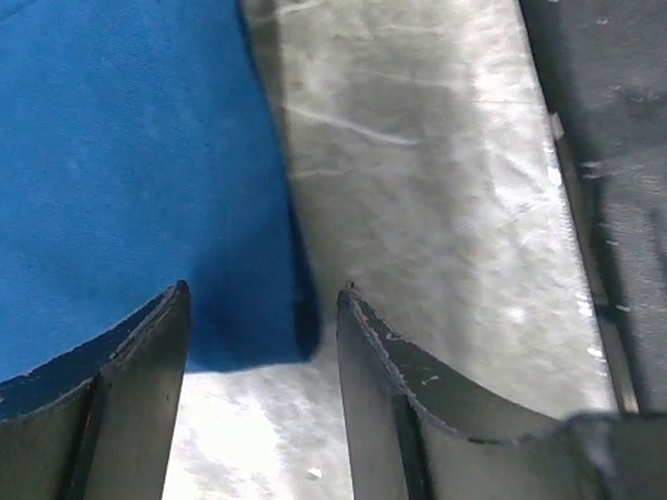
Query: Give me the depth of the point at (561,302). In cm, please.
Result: Around 14.2 centimetres.
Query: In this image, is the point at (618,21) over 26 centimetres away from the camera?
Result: No.
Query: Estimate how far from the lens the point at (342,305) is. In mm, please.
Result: Around 144 millimetres.
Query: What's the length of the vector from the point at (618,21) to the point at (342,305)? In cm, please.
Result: Around 8.8 centimetres.
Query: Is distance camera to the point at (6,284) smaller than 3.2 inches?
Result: No.
